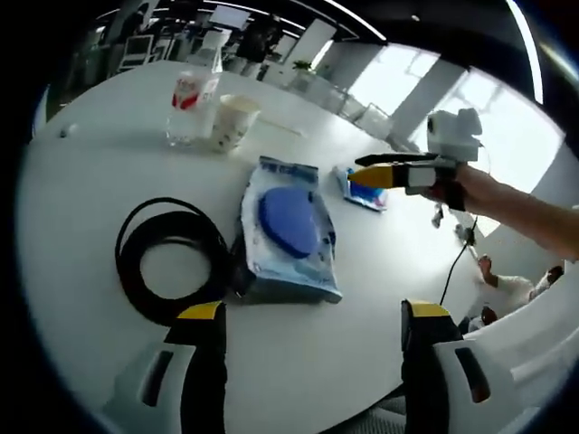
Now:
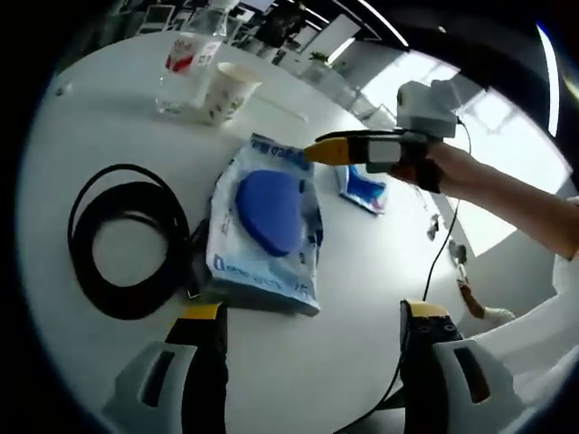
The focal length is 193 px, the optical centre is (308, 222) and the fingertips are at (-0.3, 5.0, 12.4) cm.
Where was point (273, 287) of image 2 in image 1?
[302, 282]
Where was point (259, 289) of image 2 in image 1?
[292, 284]
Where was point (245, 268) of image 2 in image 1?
[277, 269]
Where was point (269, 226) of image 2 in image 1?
[290, 234]
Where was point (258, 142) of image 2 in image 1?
[266, 163]
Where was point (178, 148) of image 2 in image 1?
[199, 178]
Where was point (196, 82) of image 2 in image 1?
[203, 116]
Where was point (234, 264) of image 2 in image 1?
[269, 267]
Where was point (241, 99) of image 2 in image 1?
[245, 128]
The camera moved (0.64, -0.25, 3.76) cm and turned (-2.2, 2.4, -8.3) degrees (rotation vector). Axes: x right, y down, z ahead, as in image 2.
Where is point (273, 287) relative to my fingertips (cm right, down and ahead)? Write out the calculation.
Same point in image 1: (302, 282)
Lens distortion: too large to triangulate
Depth ≈ 13.7 cm
Right of the camera ≈ -2.6 cm
Down from the camera ≈ 4.9 cm
From the fingertips = (right, down, depth) - fingertips = (-2.6, 4.9, 13.7) - (-0.3, 5.0, 12.4) = (-2.3, -0.1, 1.3) cm
Between the fingers? maybe
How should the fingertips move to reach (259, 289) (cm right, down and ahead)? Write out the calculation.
Same point in image 1: (292, 284)
Lens distortion: too large to triangulate
Depth ≈ 12.6 cm
Right of the camera ≈ -3.4 cm
Down from the camera ≈ 4.7 cm
From the fingertips = (right, down, depth) - fingertips = (-3.4, 4.7, 12.6) - (-0.3, 5.0, 12.4) = (-3.1, -0.3, 0.2) cm
Between the fingers? maybe
